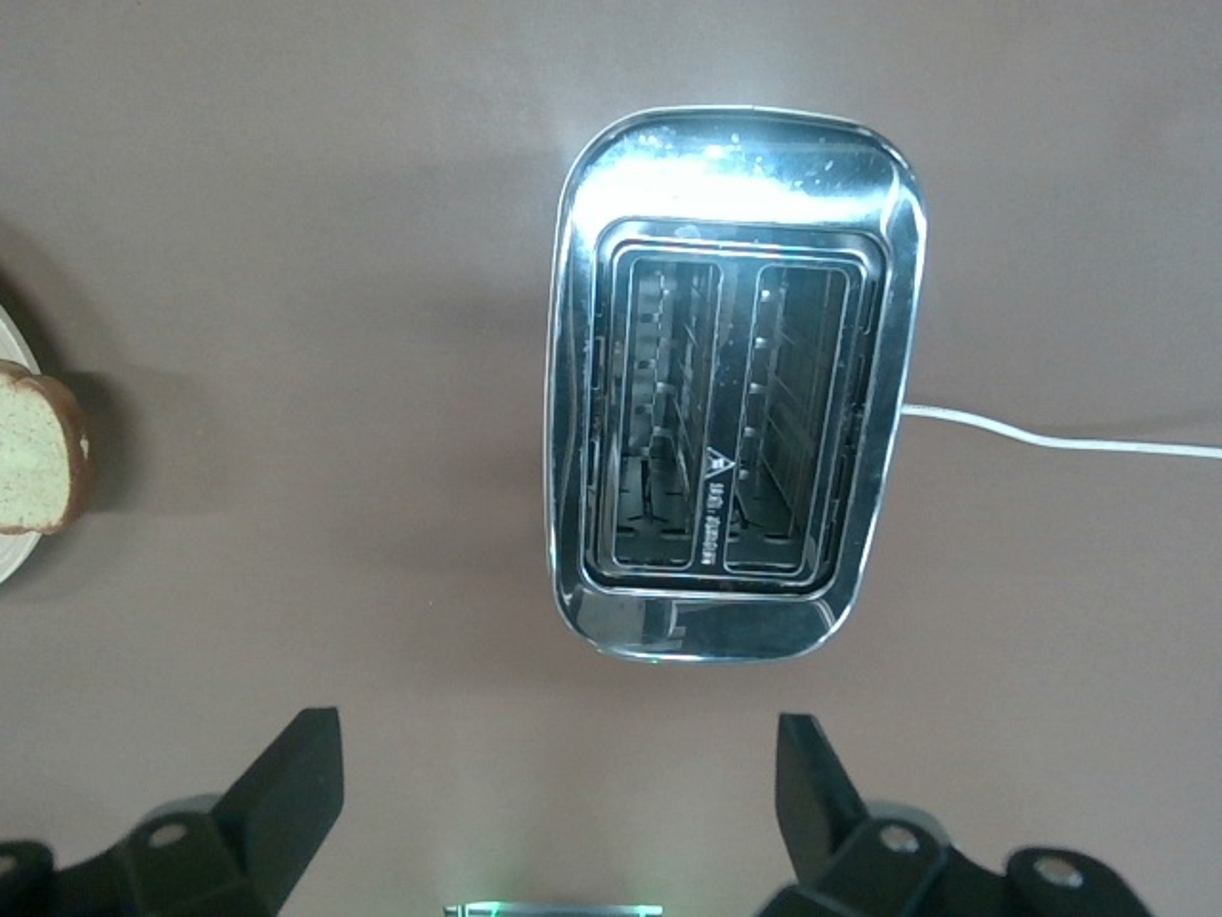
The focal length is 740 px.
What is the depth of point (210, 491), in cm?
52.7
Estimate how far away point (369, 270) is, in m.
0.48
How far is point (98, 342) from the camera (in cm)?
49.1
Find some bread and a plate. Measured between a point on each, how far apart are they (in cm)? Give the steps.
Bread: pixel (44, 440), depth ≈ 45.7 cm
Plate: pixel (14, 545), depth ≈ 51.4 cm
Offset in the image plane ≈ 9.8 cm
Depth offset = 51.4 − 45.7 = 5.7 cm
Total distance = √(offset in the image plane² + depth offset²) = √(9.8² + 5.7²) = 11.3 cm
